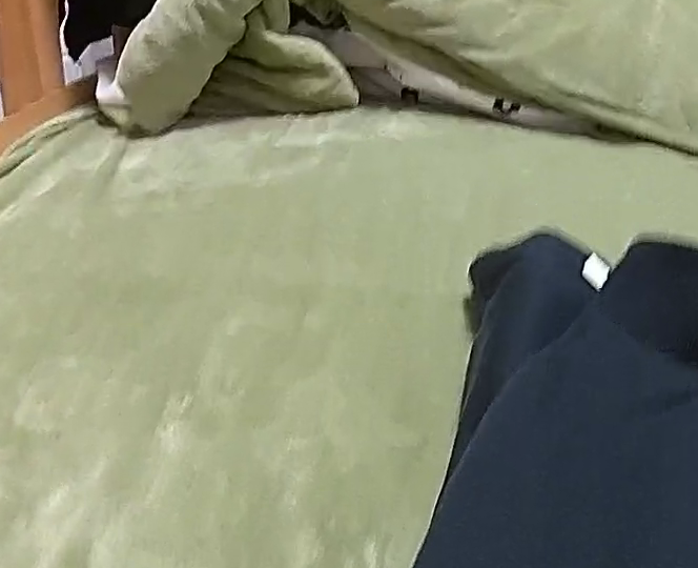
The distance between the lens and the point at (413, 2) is 0.601 metres.
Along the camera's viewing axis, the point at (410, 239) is 0.408 metres out.
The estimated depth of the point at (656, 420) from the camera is 0.206 metres.
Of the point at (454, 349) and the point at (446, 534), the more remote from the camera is the point at (454, 349).
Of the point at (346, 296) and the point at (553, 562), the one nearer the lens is the point at (553, 562).
